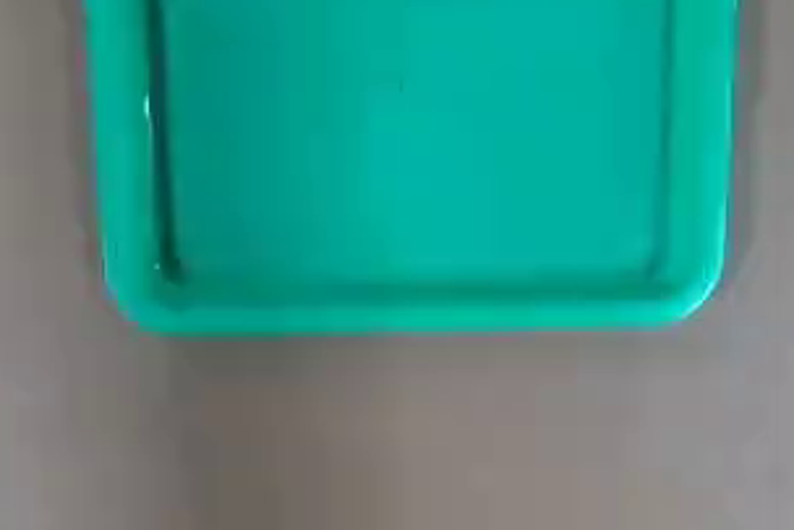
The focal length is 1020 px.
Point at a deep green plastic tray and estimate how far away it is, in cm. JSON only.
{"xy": [411, 45], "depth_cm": 54.0}
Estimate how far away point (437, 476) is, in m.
0.591
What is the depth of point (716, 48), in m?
0.523
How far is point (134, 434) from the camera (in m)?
0.587
